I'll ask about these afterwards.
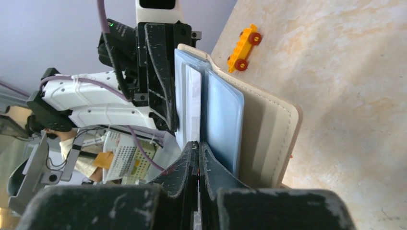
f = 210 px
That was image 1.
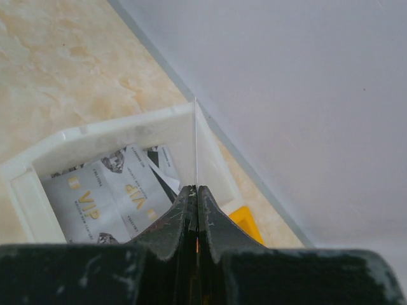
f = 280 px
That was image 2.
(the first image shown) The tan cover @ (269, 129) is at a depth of 9.4 centimetres.
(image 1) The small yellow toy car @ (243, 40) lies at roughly 47.0 centimetres from the camera.
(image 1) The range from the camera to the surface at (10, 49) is 60.7 centimetres.
